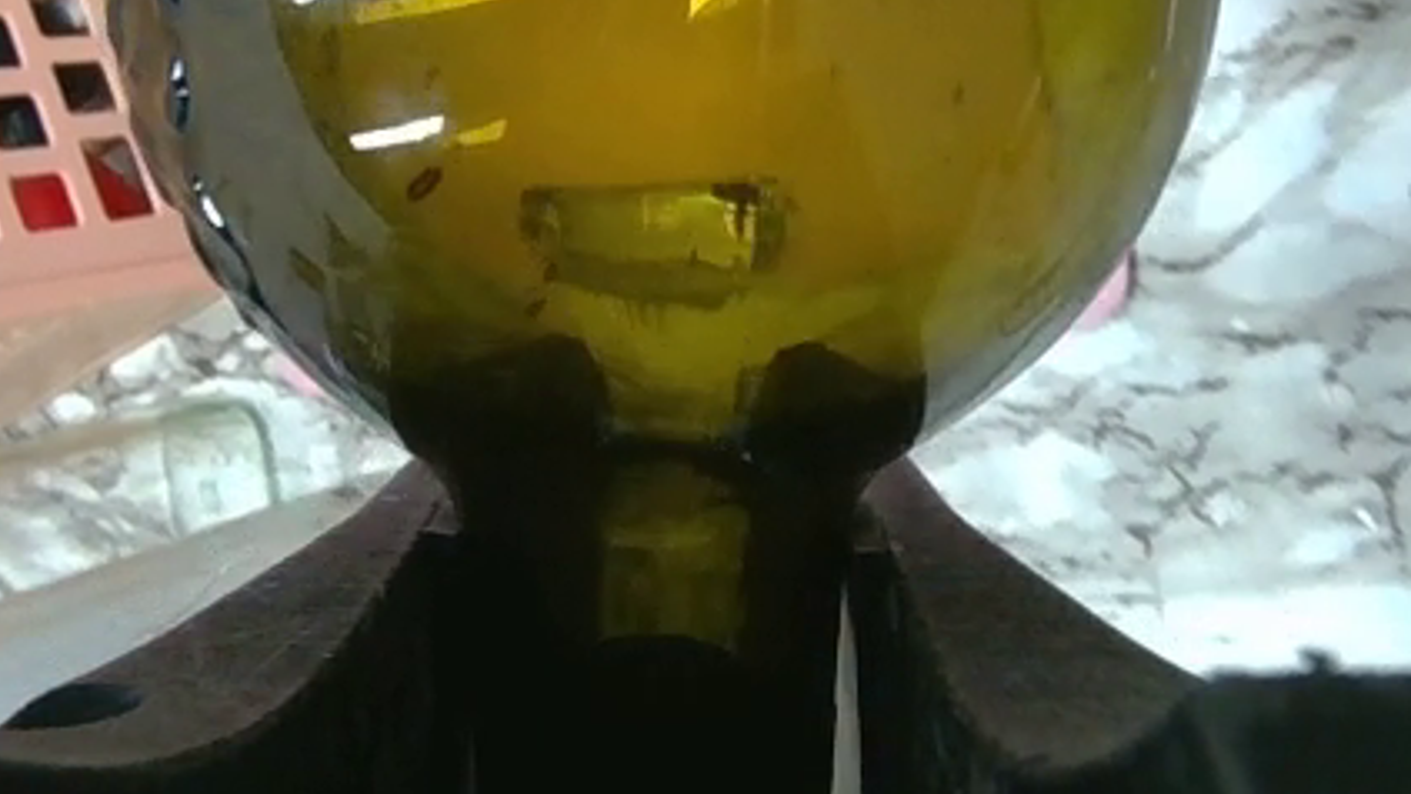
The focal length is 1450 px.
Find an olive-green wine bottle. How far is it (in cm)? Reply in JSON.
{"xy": [658, 118], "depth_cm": 8.8}
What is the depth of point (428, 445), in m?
0.106
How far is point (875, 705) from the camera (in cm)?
10.5
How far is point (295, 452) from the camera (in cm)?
37.1
